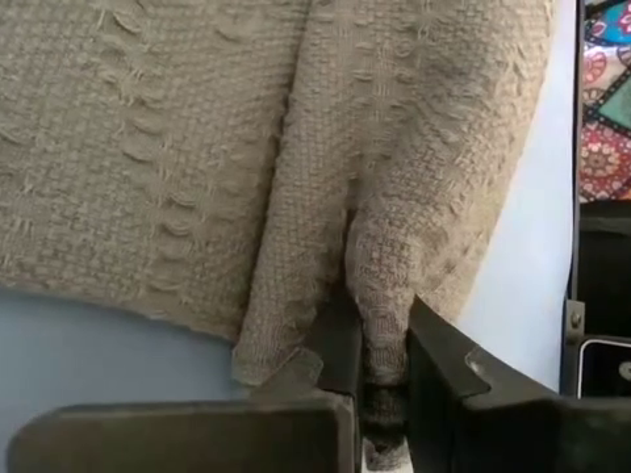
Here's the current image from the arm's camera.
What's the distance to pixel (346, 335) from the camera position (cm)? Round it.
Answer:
8 cm
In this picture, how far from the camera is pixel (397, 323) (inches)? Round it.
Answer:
3 in
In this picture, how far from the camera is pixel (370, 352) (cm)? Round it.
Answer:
8 cm
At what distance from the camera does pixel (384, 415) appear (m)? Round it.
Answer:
0.09 m
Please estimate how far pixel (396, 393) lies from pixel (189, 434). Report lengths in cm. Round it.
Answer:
6 cm
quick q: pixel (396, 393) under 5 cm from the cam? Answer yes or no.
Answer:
no
